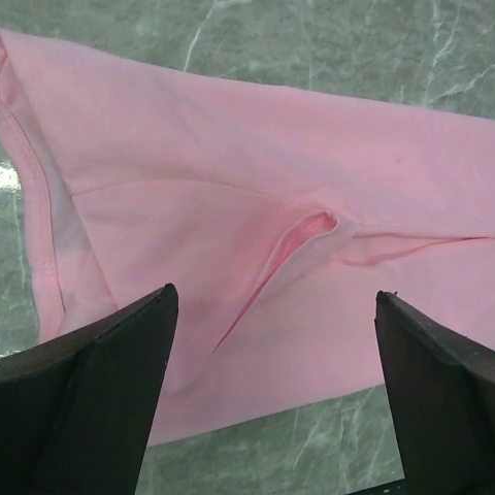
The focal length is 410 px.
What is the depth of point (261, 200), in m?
0.277
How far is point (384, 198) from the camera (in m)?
0.329
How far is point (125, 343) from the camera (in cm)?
10.5
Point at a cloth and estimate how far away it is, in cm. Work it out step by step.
Position in the image: (285, 203)
Opposite edges: (261, 415), (318, 94)
Apparent span = √((318 − 261)² + (415 − 94)²) = 326 px
Real span ≈ 23.9 cm
Depth = focal length × real span / apparent span = 410 × 23.9 / 326 = 30.1 cm
